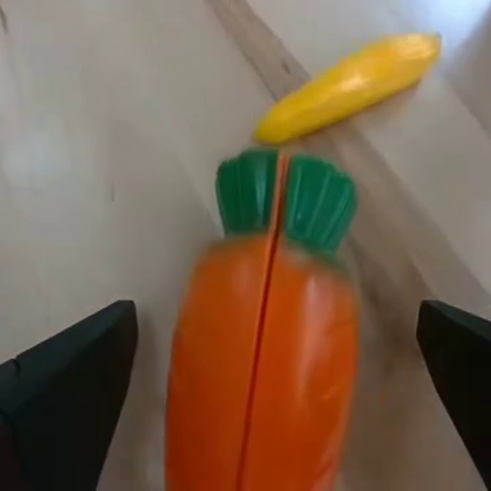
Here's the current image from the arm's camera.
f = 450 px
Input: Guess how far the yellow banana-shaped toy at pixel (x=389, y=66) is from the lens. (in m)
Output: around 0.13 m
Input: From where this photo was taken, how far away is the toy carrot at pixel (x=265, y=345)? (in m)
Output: around 0.08 m
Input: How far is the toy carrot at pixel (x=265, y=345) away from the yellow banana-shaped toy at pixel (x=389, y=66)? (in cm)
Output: around 10 cm
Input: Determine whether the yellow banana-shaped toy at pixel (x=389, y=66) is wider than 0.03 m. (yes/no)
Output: no
